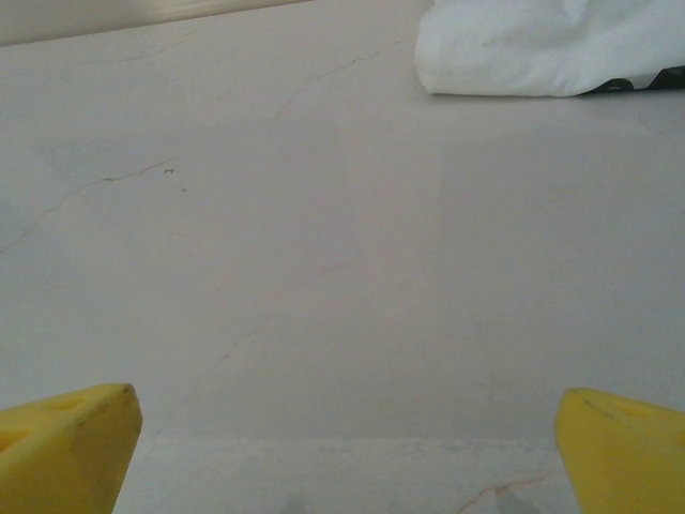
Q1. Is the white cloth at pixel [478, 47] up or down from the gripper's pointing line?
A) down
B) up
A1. B

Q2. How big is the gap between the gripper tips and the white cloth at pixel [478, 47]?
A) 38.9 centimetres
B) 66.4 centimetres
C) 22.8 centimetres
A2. C

